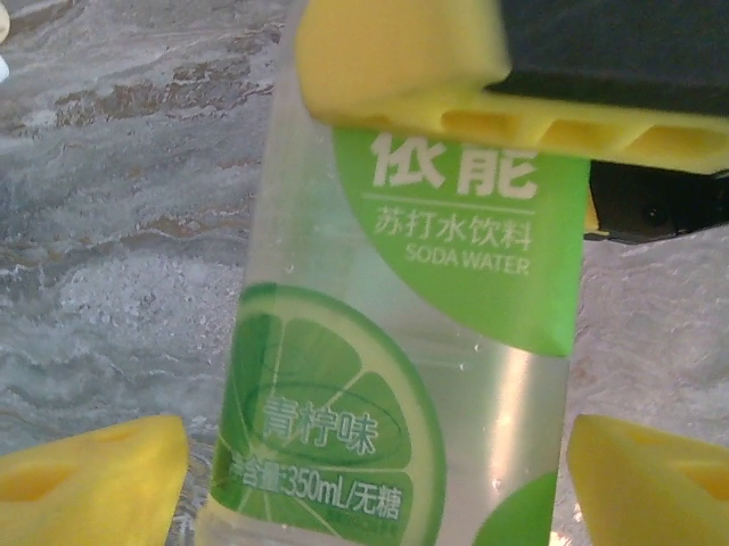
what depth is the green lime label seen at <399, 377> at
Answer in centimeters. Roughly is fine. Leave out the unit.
7
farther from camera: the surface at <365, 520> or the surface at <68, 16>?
surface at <68, 16>
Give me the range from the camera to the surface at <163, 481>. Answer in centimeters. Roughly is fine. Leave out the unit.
8
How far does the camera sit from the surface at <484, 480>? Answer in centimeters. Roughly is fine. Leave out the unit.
7
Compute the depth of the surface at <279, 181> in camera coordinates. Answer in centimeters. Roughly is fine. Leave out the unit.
7
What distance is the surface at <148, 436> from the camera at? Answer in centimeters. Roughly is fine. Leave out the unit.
8
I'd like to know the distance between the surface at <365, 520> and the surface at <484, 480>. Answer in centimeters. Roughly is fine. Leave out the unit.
2
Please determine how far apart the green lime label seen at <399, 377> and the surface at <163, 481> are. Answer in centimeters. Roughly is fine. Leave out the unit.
5
